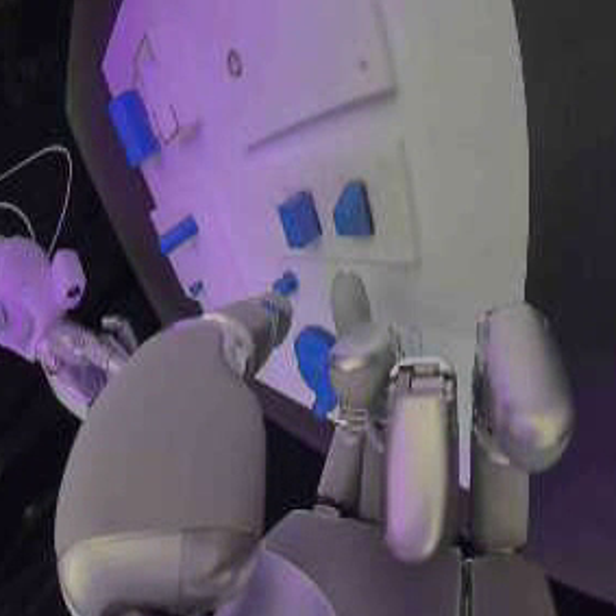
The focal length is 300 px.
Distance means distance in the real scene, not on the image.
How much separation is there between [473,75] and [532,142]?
29mm

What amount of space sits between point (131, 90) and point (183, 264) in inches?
6.74

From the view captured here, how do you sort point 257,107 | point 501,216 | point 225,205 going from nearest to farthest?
point 501,216 → point 257,107 → point 225,205

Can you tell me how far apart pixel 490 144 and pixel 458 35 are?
1.39 inches

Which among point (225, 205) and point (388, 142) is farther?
point (225, 205)

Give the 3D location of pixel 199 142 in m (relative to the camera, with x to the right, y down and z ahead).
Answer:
(-0.086, -0.108, 0.216)

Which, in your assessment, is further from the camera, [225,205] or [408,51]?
[225,205]

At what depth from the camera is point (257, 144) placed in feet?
0.583

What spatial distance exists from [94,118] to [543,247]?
557 mm

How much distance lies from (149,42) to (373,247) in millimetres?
200

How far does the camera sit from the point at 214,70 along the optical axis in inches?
6.24

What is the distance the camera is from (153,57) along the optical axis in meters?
0.174

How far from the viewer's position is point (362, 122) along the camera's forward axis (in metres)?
0.127

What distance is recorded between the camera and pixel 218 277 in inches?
11.77

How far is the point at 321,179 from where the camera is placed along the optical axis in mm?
154

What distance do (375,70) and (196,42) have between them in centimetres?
12.2

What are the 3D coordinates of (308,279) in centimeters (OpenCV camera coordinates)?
(0.0, -1.7, 21.6)

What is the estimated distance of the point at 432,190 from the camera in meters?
0.122

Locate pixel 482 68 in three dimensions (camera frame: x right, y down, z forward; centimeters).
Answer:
(6.3, -7.2, 8.5)

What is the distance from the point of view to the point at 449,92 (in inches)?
3.82

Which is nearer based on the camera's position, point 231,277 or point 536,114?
point 536,114

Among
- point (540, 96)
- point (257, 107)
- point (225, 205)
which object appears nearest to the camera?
point (540, 96)

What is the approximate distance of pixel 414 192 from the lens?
0.421ft
